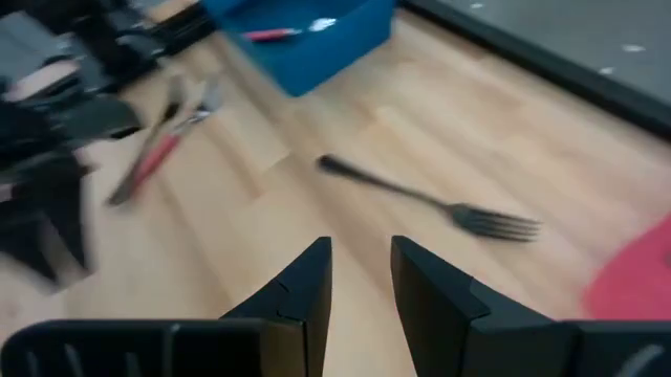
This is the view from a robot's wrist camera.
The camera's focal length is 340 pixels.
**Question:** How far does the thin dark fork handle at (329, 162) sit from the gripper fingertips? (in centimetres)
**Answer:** 24.9 cm

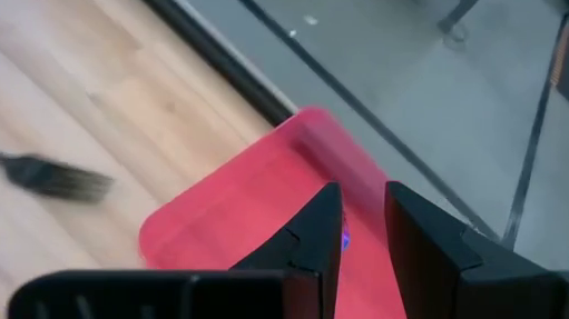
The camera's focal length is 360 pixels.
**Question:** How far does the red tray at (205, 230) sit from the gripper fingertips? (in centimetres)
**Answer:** 22.2 cm

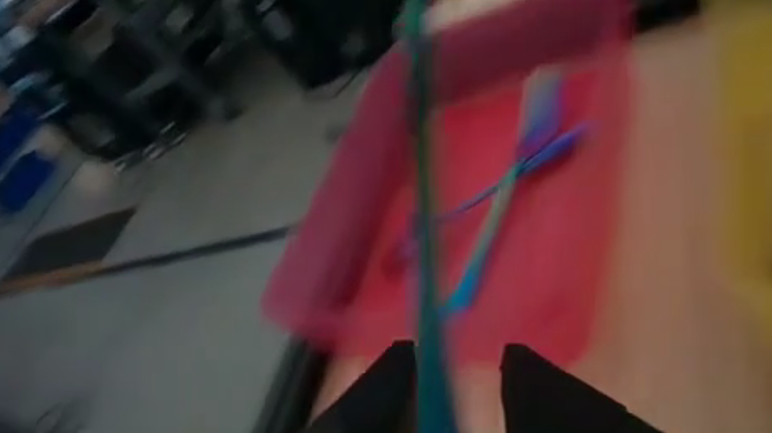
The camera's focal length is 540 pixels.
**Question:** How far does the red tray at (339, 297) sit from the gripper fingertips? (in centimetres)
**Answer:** 26.8 cm

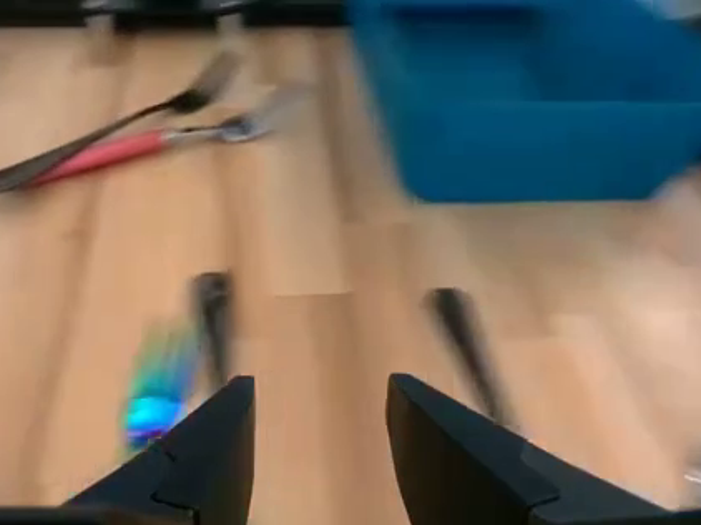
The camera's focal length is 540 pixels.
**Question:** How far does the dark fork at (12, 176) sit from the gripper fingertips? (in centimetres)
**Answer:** 26.7 cm

